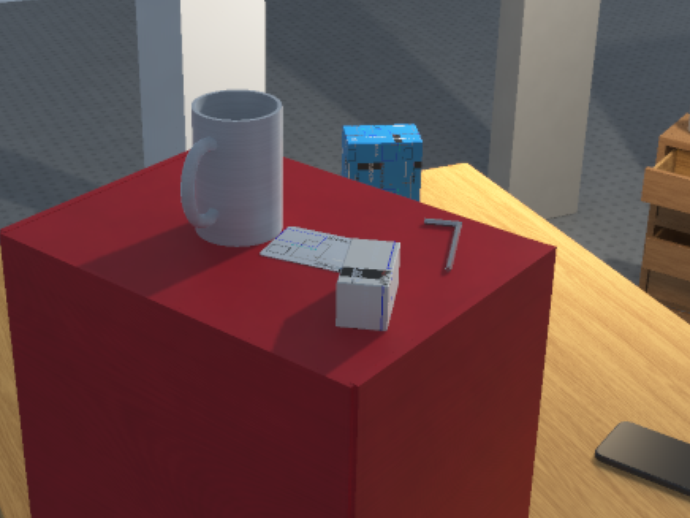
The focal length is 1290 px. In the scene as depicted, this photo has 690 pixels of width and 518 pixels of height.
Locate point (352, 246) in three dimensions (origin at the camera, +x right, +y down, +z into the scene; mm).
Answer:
(5, -9, 909)

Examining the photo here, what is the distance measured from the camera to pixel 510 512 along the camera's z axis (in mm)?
1076

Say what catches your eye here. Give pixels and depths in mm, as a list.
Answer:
- box [367,284]: 860 mm
- mug [235,168]: 952 mm
- phone [681,466]: 1300 mm
- card [309,249]: 978 mm

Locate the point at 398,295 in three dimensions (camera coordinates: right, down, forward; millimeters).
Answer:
(38, 26, 919)

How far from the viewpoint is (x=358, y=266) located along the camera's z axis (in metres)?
0.881

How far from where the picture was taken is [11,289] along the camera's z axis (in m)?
1.012

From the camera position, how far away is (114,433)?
0.995 metres

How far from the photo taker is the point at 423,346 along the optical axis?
86.5 cm

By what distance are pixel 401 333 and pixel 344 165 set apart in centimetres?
83.5

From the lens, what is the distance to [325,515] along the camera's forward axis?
873 mm

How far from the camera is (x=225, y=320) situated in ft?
2.896

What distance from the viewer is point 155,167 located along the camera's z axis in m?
1.111
